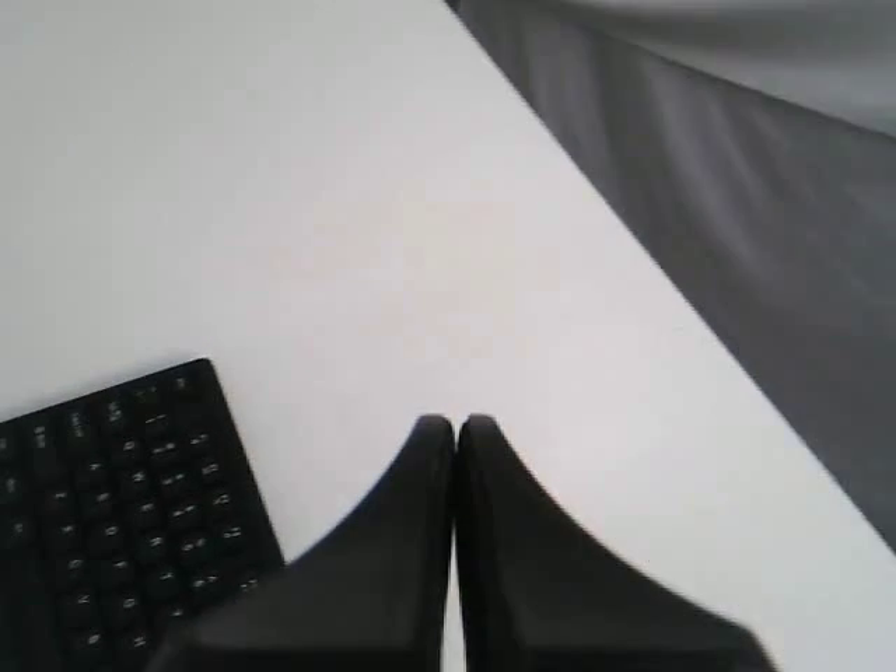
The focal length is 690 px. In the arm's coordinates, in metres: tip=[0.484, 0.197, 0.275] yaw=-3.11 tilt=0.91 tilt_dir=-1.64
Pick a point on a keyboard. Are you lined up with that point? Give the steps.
Keyboard: pixel (135, 525)
Where the gripper would land if lowered vertically: (360, 657)
Offset right in the picture ≈ -0.122 m
Offset up in the picture ≈ 0.058 m
Picture right, in the arm's axes = (cos(yaw), sin(yaw)) = (cos(-3.11), sin(-3.11)) = (-1.000, -0.032)
Picture up, in the arm's axes = (-sin(yaw), cos(yaw)) = (0.032, -1.000)
Move = offset right × picture right + offset up × picture up = -0.122 × (-1.000, -0.032) + 0.058 × (0.032, -1.000) = (0.124, -0.054) m
Target = tip + move = (0.484, 0.197) + (0.124, -0.054) = (0.608, 0.143) m
Length of the move = √(0.124² + (-0.054)²) = 0.135 m
Lined up (within 0.02 m)? 0.135 ≥ 0.02, so no
